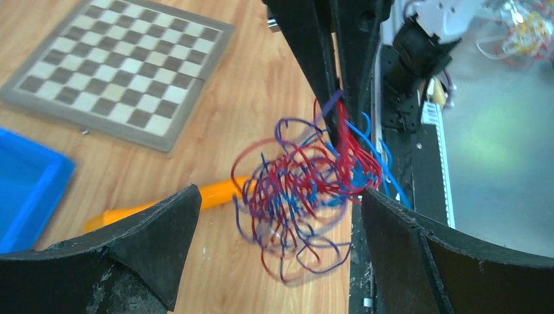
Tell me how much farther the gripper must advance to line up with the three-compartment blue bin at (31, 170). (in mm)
163
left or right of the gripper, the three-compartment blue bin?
left
